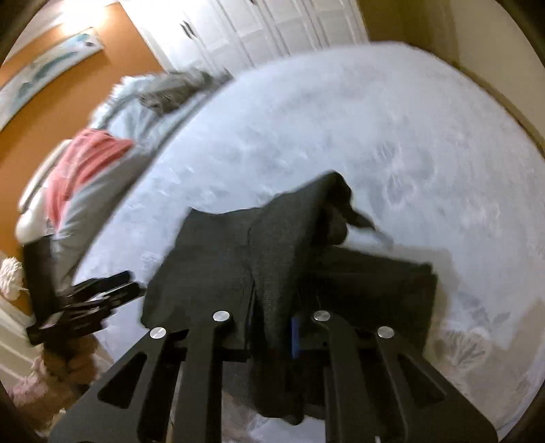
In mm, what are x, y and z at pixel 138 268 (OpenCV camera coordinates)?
(-267, 94, 358)

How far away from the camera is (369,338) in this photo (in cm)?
6.2

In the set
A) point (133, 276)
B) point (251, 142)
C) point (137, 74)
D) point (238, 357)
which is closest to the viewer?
point (238, 357)

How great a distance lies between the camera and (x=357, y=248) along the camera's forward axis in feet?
0.71

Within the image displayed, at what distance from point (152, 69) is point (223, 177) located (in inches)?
87.48

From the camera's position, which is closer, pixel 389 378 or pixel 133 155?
pixel 389 378

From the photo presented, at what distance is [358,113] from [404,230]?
0.29 m

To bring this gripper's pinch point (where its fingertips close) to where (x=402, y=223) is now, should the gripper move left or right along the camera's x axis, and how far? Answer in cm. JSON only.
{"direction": "right", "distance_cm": 15.1}

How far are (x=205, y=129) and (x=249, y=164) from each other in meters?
0.40

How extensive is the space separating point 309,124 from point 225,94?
793 millimetres

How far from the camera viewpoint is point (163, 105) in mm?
1032

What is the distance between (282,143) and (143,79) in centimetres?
169.4

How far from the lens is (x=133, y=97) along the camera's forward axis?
1.06 meters

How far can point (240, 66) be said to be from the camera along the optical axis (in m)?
1.73

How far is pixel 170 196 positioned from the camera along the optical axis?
470 millimetres

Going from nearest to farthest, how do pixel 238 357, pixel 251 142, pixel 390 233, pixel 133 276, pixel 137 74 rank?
1. pixel 238 357
2. pixel 390 233
3. pixel 133 276
4. pixel 251 142
5. pixel 137 74

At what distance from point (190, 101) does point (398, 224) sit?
1275 mm

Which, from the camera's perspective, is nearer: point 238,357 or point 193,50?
point 238,357

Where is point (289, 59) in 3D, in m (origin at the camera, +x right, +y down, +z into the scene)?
(0.118, -1.032, 1.045)

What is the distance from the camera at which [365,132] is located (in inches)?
13.02

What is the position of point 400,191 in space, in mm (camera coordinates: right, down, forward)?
(168, -40, 234)

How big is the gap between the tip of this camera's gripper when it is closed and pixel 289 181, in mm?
225

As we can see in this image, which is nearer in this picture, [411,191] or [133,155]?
[411,191]

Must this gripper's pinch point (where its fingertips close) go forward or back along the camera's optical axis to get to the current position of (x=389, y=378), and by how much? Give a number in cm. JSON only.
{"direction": "back", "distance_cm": 8.7}

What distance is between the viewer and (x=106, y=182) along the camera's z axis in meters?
0.59

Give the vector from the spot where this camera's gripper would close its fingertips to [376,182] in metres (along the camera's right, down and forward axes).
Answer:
(0.143, -0.091, 0.129)

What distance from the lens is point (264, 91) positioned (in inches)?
28.01
